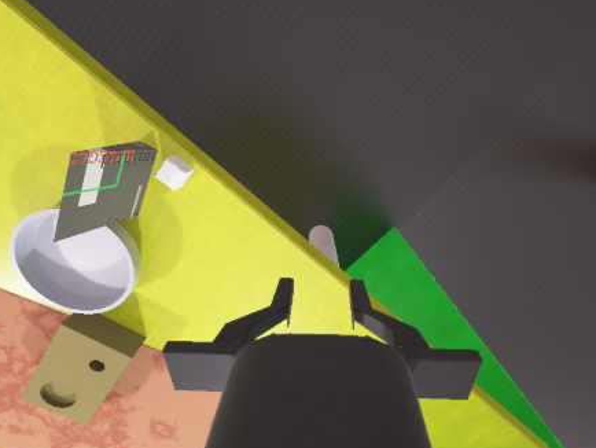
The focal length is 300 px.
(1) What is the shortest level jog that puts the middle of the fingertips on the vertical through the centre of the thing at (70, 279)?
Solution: Approx. 7.4 inches.
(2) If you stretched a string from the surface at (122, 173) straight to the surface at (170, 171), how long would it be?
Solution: Approx. 1.1 inches.
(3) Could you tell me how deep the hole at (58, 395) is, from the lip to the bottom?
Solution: Approx. 0.2 inches.
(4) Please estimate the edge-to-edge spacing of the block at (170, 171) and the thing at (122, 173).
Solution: Approx. 0.3 inches.
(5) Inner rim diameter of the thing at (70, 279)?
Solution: Approx. 3.3 inches.
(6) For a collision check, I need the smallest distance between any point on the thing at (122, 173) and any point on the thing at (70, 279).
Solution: Approx. 0.2 inches.
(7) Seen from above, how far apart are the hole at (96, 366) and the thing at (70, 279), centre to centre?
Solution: Approx. 3.7 inches.
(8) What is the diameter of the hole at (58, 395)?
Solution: Approx. 1.2 inches.
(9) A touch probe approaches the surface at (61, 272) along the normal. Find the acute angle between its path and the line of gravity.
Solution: Approx. 0 deg.
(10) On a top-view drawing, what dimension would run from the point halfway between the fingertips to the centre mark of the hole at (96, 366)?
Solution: Approx. 8.6 inches.
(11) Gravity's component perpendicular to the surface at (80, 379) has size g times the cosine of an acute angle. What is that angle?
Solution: Approx. 0 deg.
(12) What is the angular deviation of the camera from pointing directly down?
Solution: Approx. 20 deg.
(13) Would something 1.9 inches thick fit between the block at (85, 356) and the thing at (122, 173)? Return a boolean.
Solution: True
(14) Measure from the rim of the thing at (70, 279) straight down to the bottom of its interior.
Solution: Approx. 0.6 inches.
